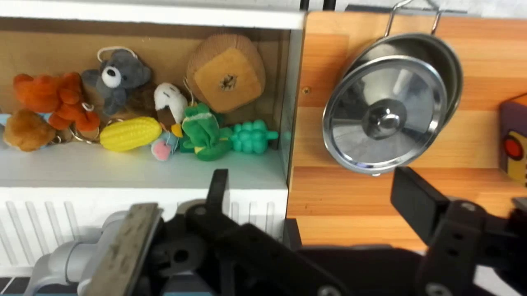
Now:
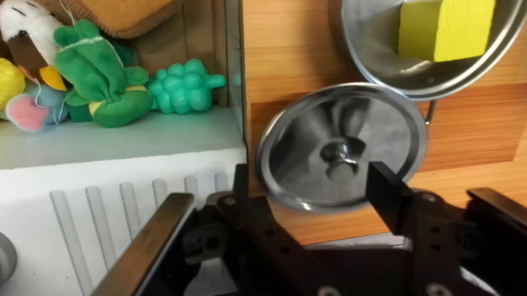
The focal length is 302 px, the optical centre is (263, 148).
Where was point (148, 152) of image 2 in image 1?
[231, 185]
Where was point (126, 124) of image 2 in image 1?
[213, 159]
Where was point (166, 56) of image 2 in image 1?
[241, 113]
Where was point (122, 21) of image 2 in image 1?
[224, 108]
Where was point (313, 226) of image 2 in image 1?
[323, 239]
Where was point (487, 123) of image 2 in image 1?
[449, 190]
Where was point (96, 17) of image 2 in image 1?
[211, 105]
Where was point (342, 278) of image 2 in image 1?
on the gripper
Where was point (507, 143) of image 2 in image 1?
hidden
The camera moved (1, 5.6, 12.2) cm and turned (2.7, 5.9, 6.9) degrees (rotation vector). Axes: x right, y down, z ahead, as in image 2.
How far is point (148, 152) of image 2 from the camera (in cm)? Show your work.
In image 1: (231, 185)
Lens distortion: small
With the camera's turn undone = (231, 185) rotated by (-2.7, -5.9, -6.9) degrees = (205, 206)
Shift in x = 205 - 148 = 57 px
Pixels from centre = 205 - 263 = -58 px
Depth = (focal length * move right - pixels from centre * move ahead) / shift = (302 * 1 - (-58) * 12.2) / 57 = (302 - (-707.6)) / 57 = 1009.6 / 57 = 17.7 cm
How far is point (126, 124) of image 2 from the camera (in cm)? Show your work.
In image 1: (213, 159)
Lens distortion: small
With the camera's turn undone = (213, 159) rotated by (-2.7, -5.9, -6.9) degrees = (183, 182)
Shift in y = 182 - 124 = 58 px
Pixels from centre = 182 - 148 = 34 px
Depth = (focal length * move down - pixels from centre * move ahead) / shift = (302 * 5.6 - 34 * 12.2) / 58 = (1691.2 - 414.8) / 58 = 1276.4 / 58 = 22.0 cm
